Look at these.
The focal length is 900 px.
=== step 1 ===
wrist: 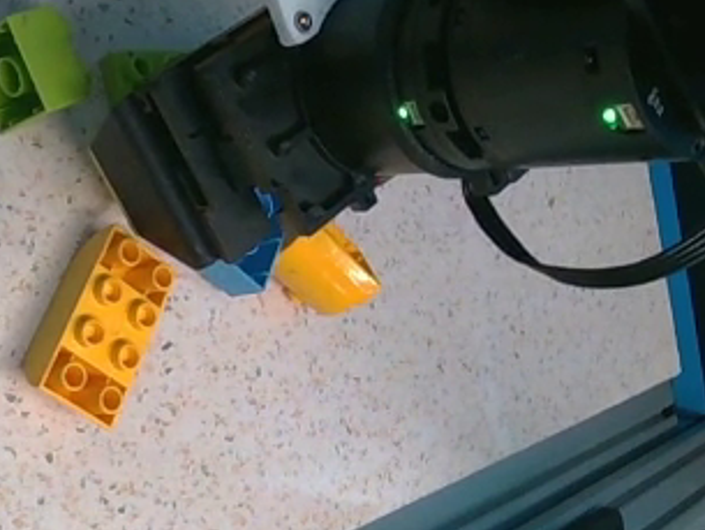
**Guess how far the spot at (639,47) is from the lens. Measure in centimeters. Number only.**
19.2

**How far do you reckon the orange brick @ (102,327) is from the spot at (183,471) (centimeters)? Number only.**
7.6

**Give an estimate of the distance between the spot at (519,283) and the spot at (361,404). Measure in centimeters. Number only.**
16.2

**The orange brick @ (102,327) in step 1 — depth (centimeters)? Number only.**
28.8

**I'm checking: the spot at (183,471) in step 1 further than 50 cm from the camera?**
no

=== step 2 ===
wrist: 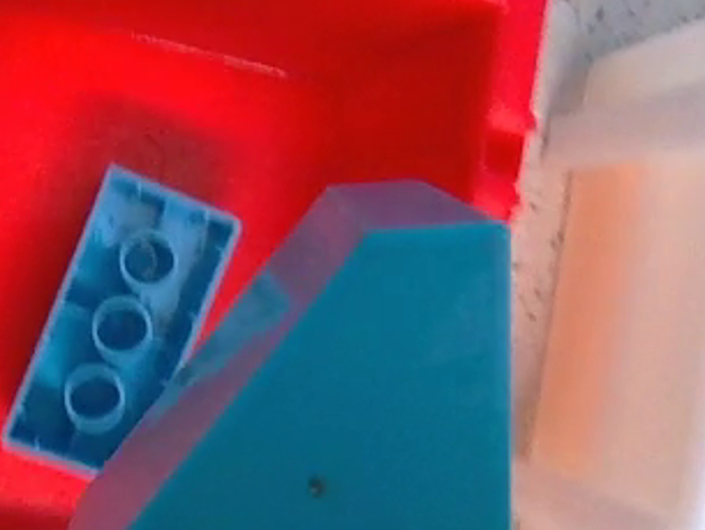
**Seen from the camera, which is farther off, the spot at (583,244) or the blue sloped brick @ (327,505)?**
spot at (583,244)

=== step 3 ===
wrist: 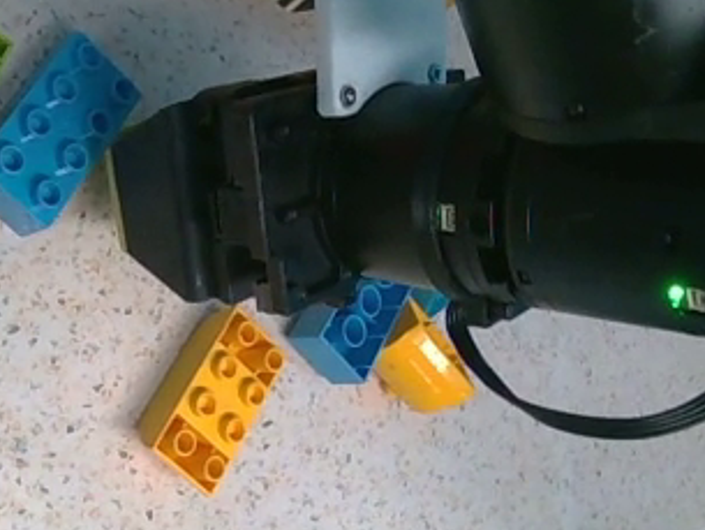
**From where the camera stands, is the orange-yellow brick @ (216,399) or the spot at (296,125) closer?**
spot at (296,125)

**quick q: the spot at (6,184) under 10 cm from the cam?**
no

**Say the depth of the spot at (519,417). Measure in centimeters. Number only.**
48.5

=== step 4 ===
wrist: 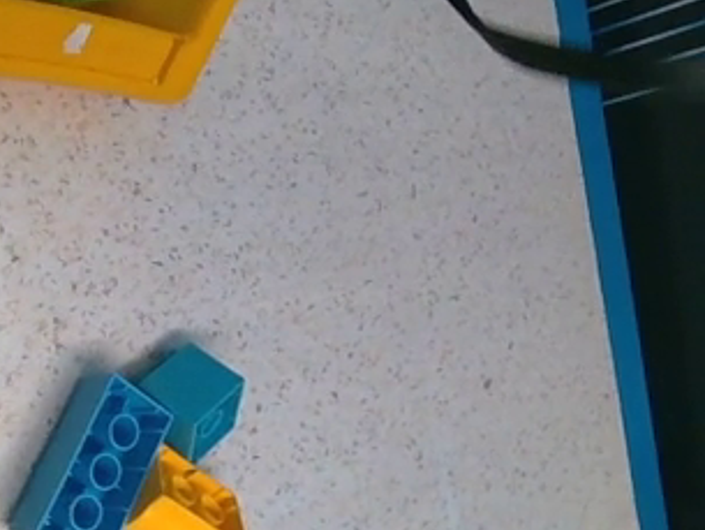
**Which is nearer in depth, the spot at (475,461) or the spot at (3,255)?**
spot at (3,255)

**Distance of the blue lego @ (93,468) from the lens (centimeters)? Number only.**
30.6

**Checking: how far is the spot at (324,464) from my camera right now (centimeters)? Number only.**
42.3

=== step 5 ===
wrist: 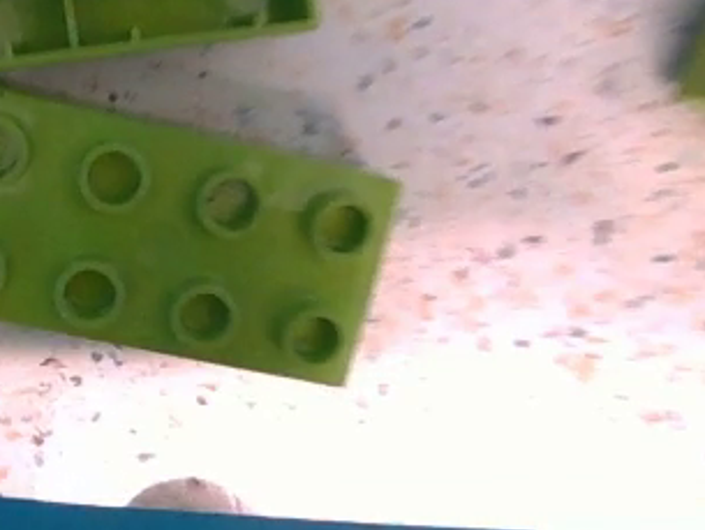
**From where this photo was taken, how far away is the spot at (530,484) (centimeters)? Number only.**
16.8

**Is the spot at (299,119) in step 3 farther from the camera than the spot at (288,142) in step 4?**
no

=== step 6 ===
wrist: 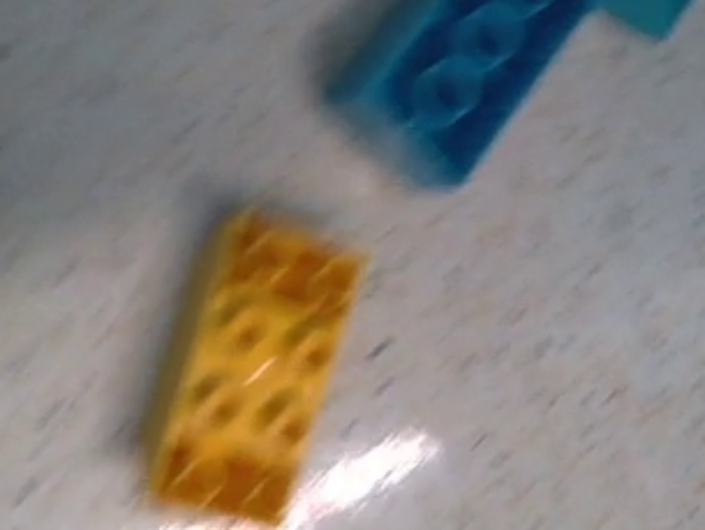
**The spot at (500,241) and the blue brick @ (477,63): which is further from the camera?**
spot at (500,241)

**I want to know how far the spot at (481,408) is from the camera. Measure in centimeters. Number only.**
23.5

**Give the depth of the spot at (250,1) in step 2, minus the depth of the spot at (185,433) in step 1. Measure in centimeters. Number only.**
-15.9

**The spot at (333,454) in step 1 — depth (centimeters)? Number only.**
39.9

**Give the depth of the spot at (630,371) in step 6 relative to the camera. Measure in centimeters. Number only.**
25.6

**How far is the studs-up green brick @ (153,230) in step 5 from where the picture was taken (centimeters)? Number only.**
12.1

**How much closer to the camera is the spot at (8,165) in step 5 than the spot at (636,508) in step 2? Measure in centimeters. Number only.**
7.6

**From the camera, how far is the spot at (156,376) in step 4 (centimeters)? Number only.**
34.2

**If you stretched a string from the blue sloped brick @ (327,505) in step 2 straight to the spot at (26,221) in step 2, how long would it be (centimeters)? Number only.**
16.3

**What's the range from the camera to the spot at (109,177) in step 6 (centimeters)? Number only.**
18.9

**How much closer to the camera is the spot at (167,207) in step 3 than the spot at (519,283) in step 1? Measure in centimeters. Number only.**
27.5

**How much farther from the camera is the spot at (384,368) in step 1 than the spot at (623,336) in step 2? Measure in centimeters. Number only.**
22.0

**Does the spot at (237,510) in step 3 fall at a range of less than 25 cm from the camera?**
no

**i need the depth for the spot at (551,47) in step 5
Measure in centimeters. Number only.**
15.0

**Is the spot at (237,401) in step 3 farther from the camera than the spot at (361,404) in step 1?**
no

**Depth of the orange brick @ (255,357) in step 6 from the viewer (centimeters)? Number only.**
18.5

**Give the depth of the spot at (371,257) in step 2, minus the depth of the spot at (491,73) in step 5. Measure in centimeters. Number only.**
-8.5

